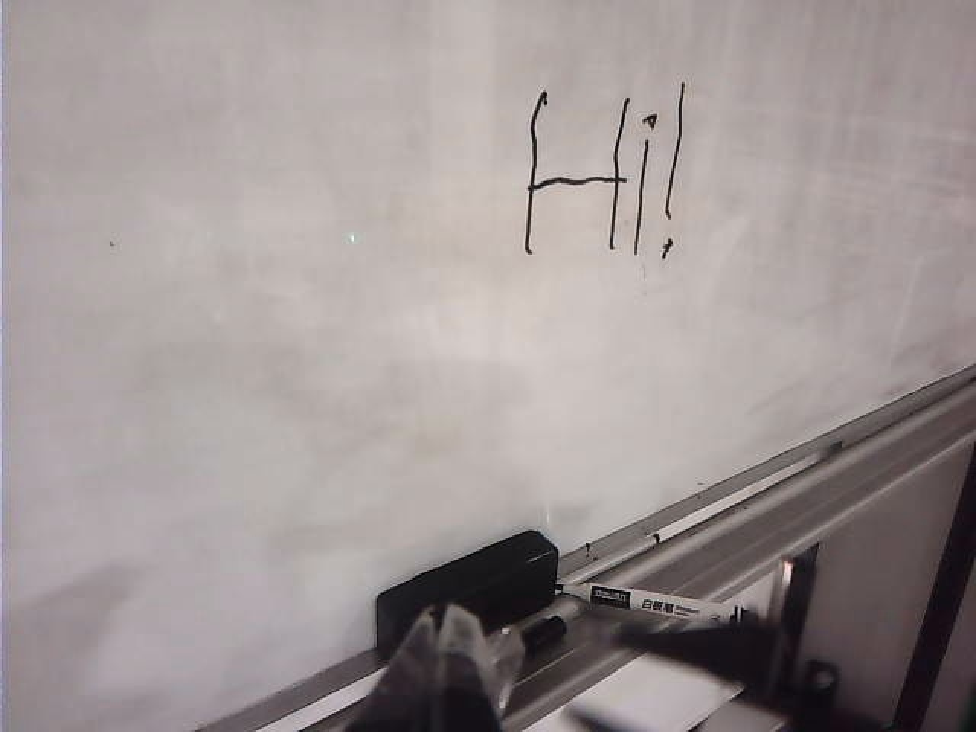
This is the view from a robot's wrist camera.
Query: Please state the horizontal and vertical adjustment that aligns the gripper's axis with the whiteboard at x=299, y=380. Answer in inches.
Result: It's 4 in to the left and 4 in down in the gripper's frame.
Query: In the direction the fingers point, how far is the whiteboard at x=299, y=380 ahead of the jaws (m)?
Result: About 0.23 m along the axis.
